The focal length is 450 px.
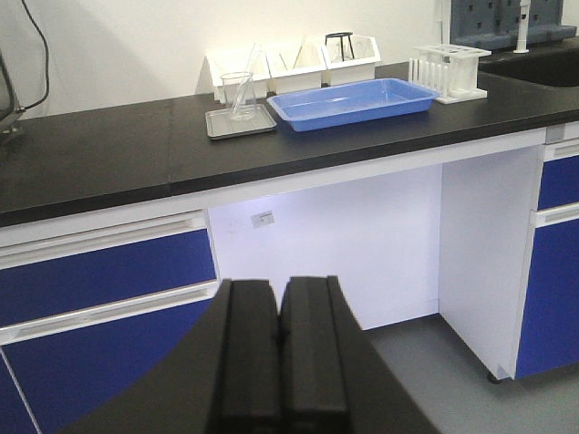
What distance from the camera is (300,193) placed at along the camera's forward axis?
3.919ft

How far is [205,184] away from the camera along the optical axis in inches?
28.77

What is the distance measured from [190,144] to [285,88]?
1.439ft

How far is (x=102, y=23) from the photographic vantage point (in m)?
1.243

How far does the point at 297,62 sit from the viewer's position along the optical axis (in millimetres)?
1372

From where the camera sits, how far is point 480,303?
123.0cm

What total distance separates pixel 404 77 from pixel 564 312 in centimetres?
71.8

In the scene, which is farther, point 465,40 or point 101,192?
point 465,40

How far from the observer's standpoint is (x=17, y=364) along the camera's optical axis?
2.652 ft

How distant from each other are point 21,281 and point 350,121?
662 mm

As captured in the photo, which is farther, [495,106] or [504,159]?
[504,159]

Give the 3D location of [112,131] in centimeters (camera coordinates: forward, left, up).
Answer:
(105.2, 42.1, 20.3)

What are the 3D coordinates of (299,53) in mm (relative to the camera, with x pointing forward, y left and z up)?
(1378, -32, 510)

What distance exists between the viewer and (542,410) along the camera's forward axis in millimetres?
1143

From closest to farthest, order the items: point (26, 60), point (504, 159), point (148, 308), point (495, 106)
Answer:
point (148, 308)
point (495, 106)
point (504, 159)
point (26, 60)

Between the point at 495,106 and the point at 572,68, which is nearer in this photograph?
the point at 495,106

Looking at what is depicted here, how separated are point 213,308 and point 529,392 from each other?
1.336 metres

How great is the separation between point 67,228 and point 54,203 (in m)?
0.048

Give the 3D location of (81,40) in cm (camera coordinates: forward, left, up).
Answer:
(125.0, 59.2, 50.3)

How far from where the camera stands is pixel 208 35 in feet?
4.327

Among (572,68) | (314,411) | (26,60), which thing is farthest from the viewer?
(572,68)

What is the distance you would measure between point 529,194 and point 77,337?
3.049 feet

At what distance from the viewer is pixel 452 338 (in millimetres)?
1392
